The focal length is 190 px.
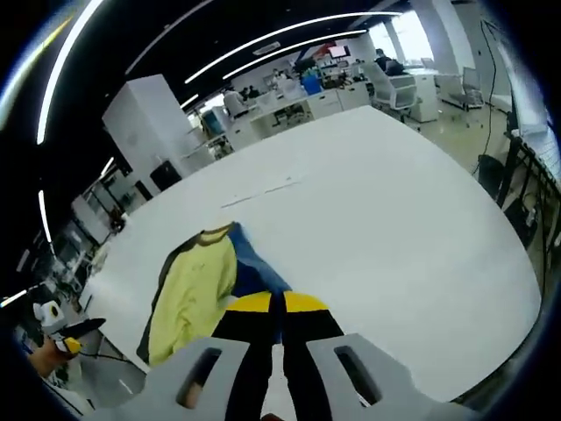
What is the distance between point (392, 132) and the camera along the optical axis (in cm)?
51.3

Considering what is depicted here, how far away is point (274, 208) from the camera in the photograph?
486 mm

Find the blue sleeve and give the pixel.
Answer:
(253, 272)

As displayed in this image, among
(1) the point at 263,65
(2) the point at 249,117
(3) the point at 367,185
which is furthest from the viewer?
(1) the point at 263,65

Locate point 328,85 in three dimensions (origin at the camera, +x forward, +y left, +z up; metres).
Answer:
(1.888, -0.648, 1.589)

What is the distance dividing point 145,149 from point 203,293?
124.88 inches

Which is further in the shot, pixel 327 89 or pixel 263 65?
pixel 263 65

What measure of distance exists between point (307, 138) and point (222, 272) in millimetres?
658

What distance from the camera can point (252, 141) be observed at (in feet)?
7.701

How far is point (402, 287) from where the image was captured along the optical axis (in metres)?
0.203

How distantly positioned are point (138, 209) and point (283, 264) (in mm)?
1795

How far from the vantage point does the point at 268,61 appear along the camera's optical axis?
4698 millimetres

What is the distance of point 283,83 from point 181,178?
2.119 metres

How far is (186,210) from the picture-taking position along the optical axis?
76.1 cm

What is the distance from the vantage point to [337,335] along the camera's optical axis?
0.199 feet

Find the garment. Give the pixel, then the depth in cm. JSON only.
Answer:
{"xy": [193, 289], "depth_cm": 37.3}

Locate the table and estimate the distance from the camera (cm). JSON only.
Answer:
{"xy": [394, 202], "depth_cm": 31.7}

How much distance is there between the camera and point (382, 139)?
0.508 metres

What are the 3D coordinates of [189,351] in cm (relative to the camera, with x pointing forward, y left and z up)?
(4.6, 3.0, -4.9)

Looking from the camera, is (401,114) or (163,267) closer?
(163,267)
